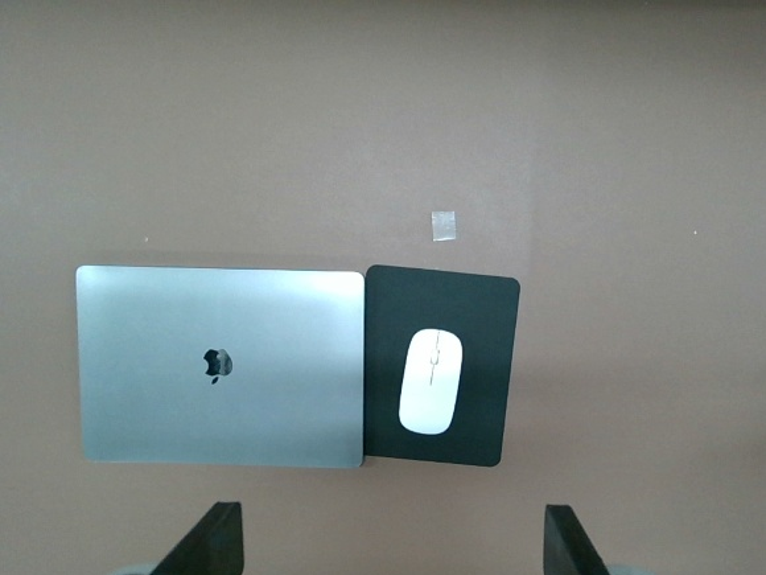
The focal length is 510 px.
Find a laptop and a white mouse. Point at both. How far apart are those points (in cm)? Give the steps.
Laptop: at (233, 366), depth ≈ 53.3 cm
White mouse: at (436, 350), depth ≈ 53.3 cm
Offset across the image ≈ 21.3 cm
Depth offset = 53.3 − 53.3 = 0.0 cm
Straight-line distance = √(offset across the image² + depth offset²) = √(21.3² + 0.0²) = 21.3 cm
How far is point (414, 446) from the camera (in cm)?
55.5
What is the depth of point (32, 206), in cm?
52.9
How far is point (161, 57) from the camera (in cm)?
51.4
